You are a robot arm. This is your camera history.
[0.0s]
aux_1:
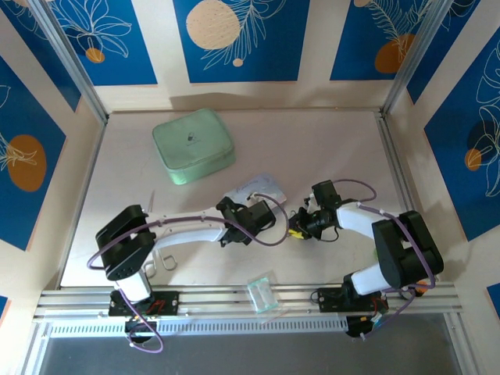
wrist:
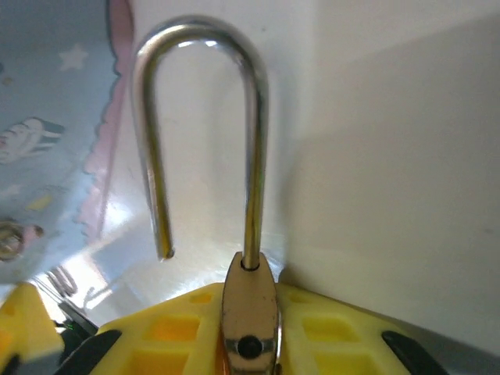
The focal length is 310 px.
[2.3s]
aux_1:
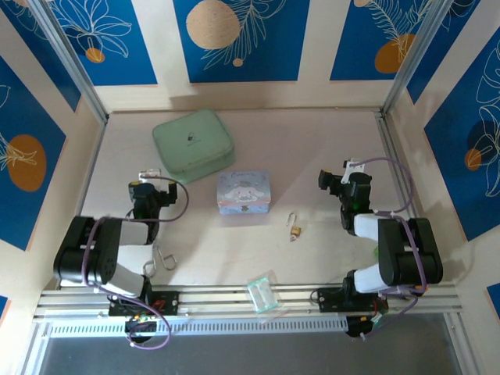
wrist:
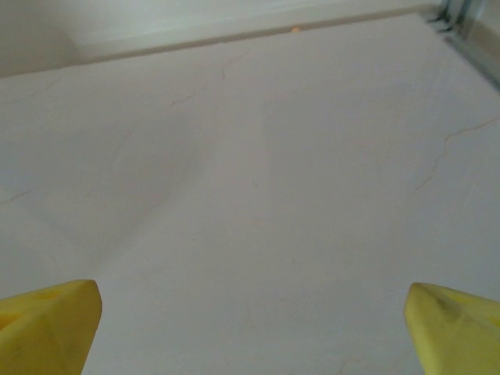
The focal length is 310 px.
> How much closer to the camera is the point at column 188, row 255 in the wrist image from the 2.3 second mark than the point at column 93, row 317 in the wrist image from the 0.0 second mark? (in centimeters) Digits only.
16.9
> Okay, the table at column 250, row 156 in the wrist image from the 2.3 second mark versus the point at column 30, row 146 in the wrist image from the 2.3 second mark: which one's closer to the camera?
table at column 250, row 156 in the wrist image from the 2.3 second mark
